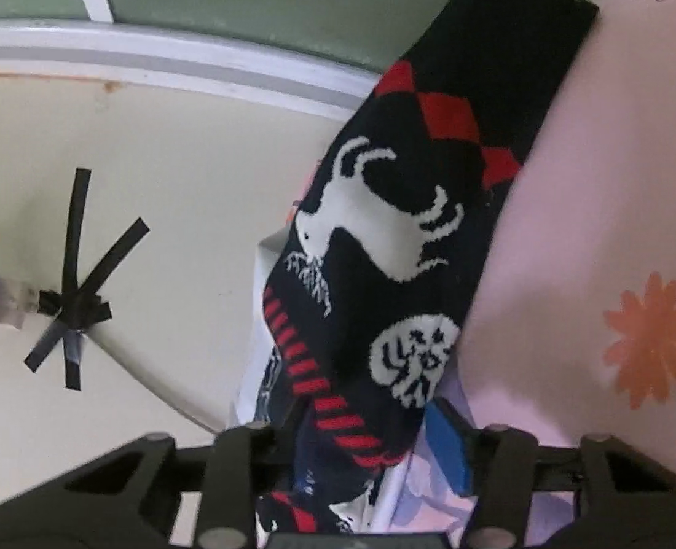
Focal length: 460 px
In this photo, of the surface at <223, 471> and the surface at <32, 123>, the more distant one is the surface at <32, 123>.
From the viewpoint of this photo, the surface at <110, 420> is 41.9 centimetres away.
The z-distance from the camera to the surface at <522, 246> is 13.7 centimetres.
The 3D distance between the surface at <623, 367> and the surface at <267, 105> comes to 43.5 centimetres.
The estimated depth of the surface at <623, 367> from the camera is 9.2 centimetres.
